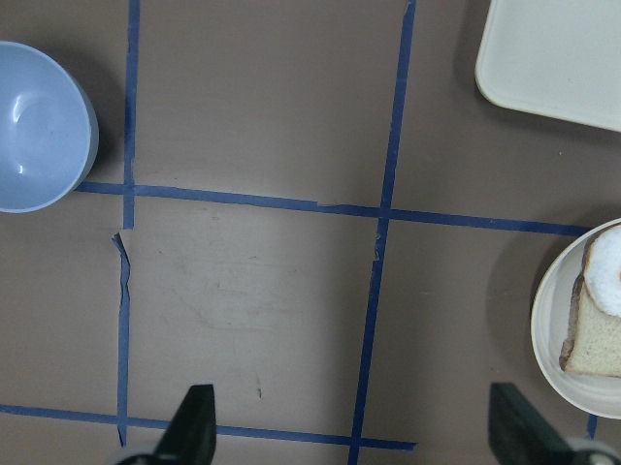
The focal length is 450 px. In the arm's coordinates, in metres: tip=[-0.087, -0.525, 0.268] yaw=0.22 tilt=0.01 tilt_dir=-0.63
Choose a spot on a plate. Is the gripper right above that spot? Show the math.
Plate: pixel (596, 394)
Going straight down, the gripper lands at: (326, 260)
Gap right in the image ≈ 0.262 m
Gap up in the image ≈ -0.140 m
Image right, in the arm's axes = (cos(yaw), sin(yaw)) = (cos(0.22), sin(0.22)) = (0.976, 0.218)
Image up, in the arm's axes = (-sin(yaw), cos(yaw)) = (-0.218, 0.976)
Move = gap right × image right + gap up × image up = 0.262 × (0.976, 0.218) + (-0.140) × (-0.218, 0.976) = (0.286, -0.080) m
New position = tip + move = (-0.087, -0.525) + (0.286, -0.080) = (0.199, -0.605) m
Distance to move = √(0.286² + (-0.080)²) = 0.297 m
Lined up (within 0.02 m)? 0.297 ≥ 0.02, so no
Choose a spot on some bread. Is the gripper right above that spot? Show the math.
Bread: pixel (592, 346)
Going straight down, the gripper lands at: (326, 260)
Gap right in the image ≈ 0.250 m
Gap up in the image ≈ -0.087 m
Image right, in the arm's axes = (cos(yaw), sin(yaw)) = (cos(0.22), sin(0.22)) = (0.976, 0.218)
Image up, in the arm's axes = (-sin(yaw), cos(yaw)) = (-0.218, 0.976)
Move = gap right × image right + gap up × image up = 0.250 × (0.976, 0.218) + (-0.087) × (-0.218, 0.976) = (0.263, -0.030) m
New position = tip + move = (-0.087, -0.525) + (0.263, -0.030) = (0.176, -0.555) m
Distance to move = √(0.263² + (-0.030)²) = 0.265 m
Lined up (within 0.02 m)? 0.265 ≥ 0.02, so no
